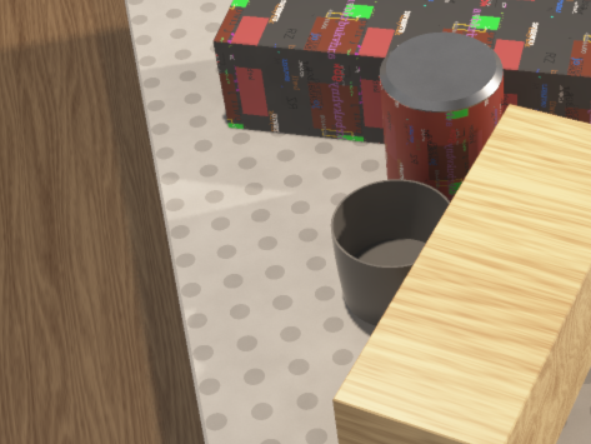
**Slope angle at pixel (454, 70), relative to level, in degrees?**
~0°

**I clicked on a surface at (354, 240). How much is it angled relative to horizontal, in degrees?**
~86°

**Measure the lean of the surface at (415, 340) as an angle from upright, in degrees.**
~90°

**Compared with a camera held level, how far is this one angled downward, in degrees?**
~44°

